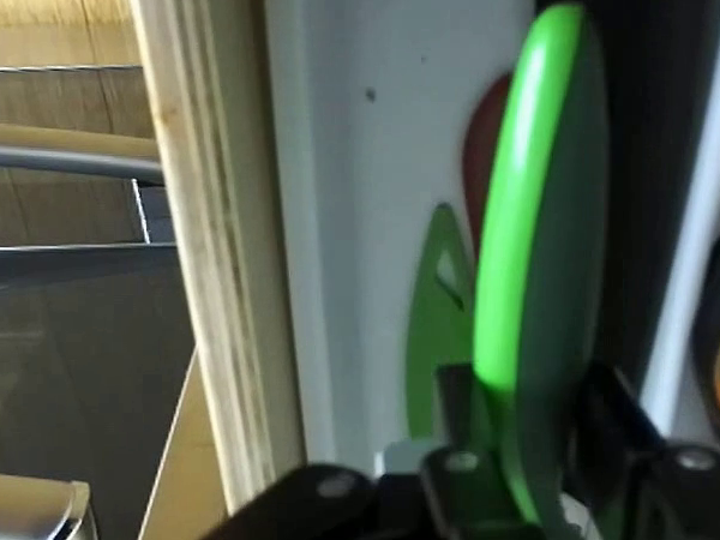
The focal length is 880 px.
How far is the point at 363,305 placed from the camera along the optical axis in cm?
25.0

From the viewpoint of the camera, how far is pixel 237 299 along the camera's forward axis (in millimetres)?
159

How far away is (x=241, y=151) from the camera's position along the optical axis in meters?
0.156

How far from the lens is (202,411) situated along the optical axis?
1.277ft

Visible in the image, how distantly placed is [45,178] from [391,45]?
0.417 m

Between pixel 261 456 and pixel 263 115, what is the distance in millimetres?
69

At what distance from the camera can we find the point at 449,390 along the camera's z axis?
0.508 ft

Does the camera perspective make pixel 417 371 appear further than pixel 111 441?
No

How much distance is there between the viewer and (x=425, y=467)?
12.6 centimetres

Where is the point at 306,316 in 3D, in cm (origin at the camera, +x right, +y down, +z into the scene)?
(-1.3, 1.1, 20.8)

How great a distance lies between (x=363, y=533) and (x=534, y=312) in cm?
5.0

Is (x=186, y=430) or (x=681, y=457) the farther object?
(x=186, y=430)

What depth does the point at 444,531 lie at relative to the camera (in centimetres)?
10.5

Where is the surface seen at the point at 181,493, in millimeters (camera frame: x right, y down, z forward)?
(-71, 89, 345)

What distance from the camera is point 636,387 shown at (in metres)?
0.232

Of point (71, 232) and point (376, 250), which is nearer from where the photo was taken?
point (376, 250)

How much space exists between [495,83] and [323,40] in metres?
0.053
